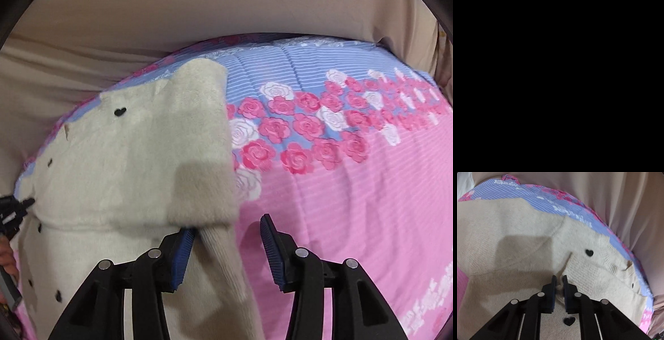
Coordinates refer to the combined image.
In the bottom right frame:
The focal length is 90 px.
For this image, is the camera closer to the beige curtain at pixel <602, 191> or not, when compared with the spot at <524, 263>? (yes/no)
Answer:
No.
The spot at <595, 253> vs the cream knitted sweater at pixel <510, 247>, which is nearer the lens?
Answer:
The cream knitted sweater at pixel <510, 247>.
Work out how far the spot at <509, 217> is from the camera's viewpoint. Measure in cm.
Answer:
12.1 cm.
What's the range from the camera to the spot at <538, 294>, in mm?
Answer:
77 mm.
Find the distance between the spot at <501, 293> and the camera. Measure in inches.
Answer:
3.2 in.
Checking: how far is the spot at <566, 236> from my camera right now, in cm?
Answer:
15.4 cm.
